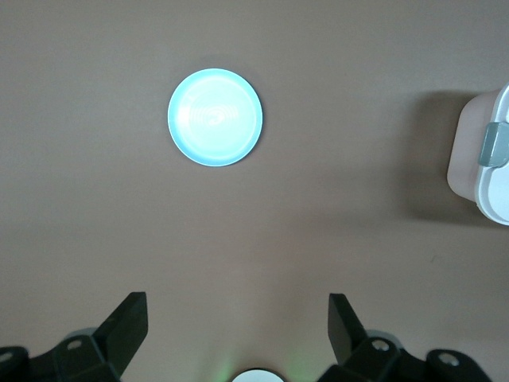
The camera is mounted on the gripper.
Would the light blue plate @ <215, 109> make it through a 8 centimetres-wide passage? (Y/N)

N

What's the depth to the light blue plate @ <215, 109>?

23.8 inches.

